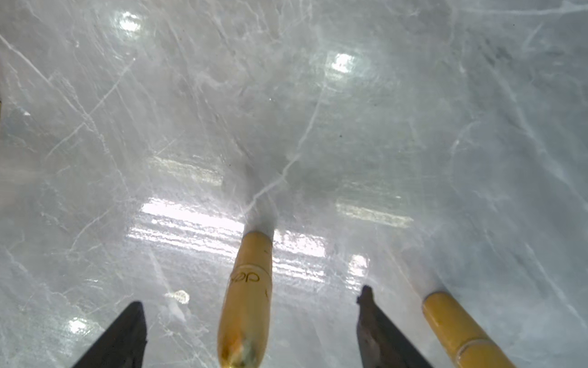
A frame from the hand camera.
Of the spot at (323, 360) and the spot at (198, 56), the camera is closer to the spot at (198, 56).
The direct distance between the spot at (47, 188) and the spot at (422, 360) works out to 19.0 cm.
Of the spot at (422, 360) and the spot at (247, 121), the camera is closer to the spot at (422, 360).
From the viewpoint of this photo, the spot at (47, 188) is 15.9 cm away.
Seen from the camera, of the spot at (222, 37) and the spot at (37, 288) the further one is the spot at (37, 288).
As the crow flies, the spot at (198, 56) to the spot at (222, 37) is 1.5 cm.
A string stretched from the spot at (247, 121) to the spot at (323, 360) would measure 13.3 cm.
